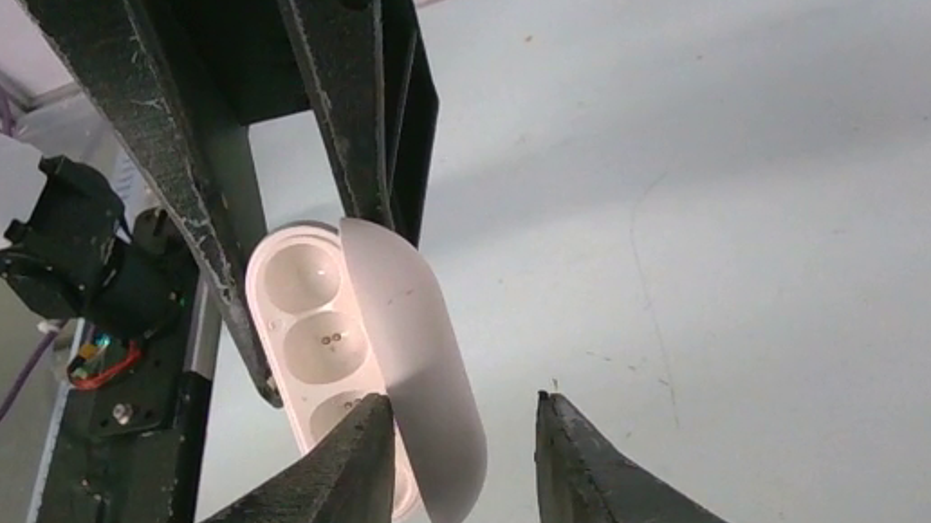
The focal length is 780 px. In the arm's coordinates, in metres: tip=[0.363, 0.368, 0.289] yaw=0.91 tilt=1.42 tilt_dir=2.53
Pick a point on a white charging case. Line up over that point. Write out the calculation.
White charging case: at (347, 305)
Spot straight below the gripper: (465, 407)
Error right in the image ≈ -0.018 m
Error up in the image ≈ 0.016 m
Image right, in the arm's axes = (cos(yaw), sin(yaw)) = (cos(0.91), sin(0.91)) = (0.614, 0.790)
Image up, in the arm's axes = (-sin(yaw), cos(yaw)) = (-0.790, 0.614)
Move = error right * image right + error up * image up = -0.018 * (0.614, 0.790) + 0.016 * (-0.790, 0.614) = (-0.024, -0.004) m
New position = tip + move = (0.363, 0.368) + (-0.024, -0.004) = (0.339, 0.364) m
Distance to move = sqrt((-0.024)^2 + (-0.004)^2) = 0.024 m
Lined up already (within 0.02 m)? 0.024 >= 0.02, so no
